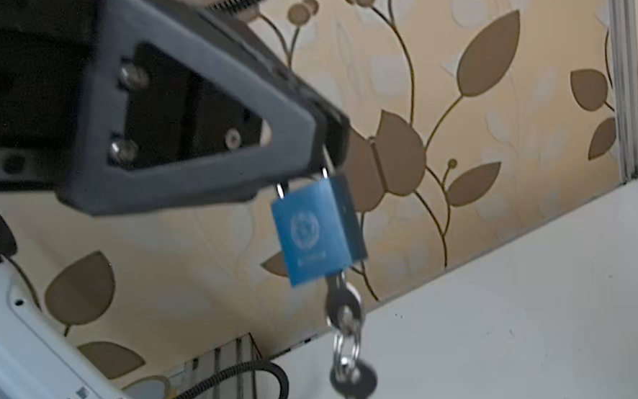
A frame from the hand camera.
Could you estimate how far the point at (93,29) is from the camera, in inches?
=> 6.6 in
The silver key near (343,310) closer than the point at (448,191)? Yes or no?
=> yes
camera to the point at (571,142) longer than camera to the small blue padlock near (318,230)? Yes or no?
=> yes
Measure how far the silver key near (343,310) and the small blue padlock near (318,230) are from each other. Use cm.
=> 2.2 cm
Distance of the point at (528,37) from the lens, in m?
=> 0.716 m
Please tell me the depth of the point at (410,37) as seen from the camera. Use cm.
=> 69.3 cm
